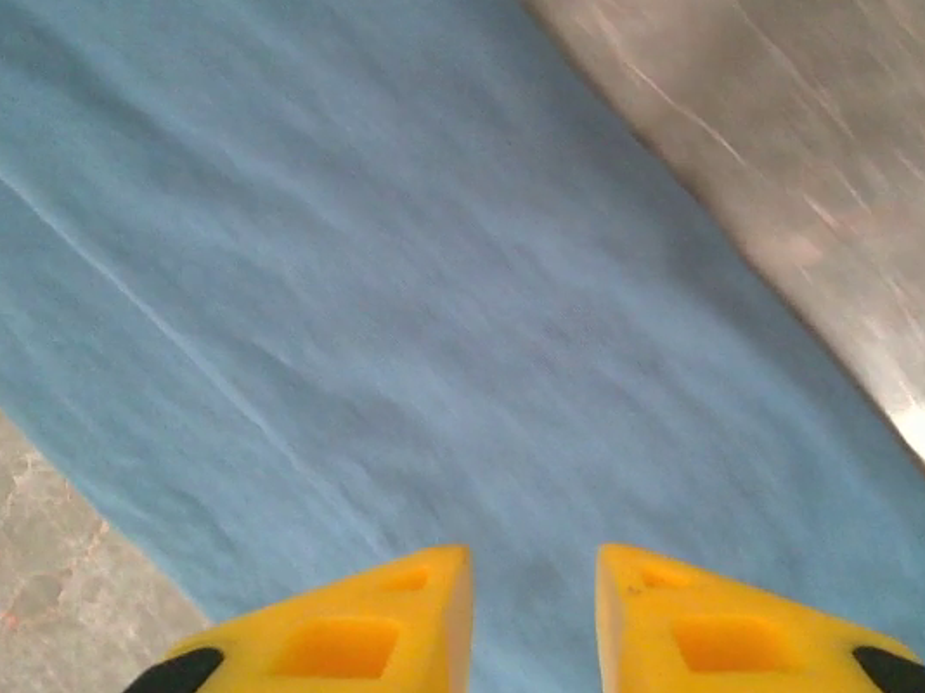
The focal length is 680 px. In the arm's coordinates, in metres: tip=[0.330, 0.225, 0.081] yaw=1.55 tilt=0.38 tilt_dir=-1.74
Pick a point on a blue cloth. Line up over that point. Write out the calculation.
Blue cloth: pixel (342, 295)
Going straight down, the gripper lands at: (642, 375)
Offset right in the picture ≈ -0.075 m
Offset up in the picture ≈ 0.009 m
Picture right, in the arm's axes = (cos(yaw), sin(yaw)) = (cos(1.55), sin(1.55)) = (0.021, 1.000)
Picture up, in the arm's axes = (-sin(yaw), cos(yaw)) = (-1.000, 0.021)
Move = offset right * picture right + offset up * picture up = -0.075 * (0.021, 1.000) + 0.009 * (-1.000, 0.021) = (-0.011, -0.075) m
Goal = tip + move = (0.330, 0.225) + (-0.011, -0.075) = (0.319, 0.150) m
Distance to move = sqrt((-0.011)^2 + (-0.075)^2) = 0.076 m
Lined up before moving (within 0.02 m)? 0.076 >= 0.02, so no
